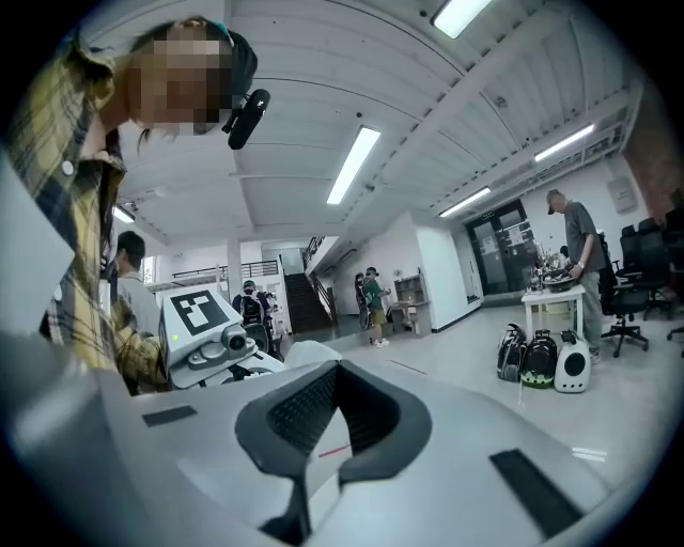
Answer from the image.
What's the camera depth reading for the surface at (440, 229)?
12.0 ft
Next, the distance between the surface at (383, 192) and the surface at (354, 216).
2.4 ft
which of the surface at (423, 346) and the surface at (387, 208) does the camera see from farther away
the surface at (387, 208)
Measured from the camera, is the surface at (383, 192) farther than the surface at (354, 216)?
no
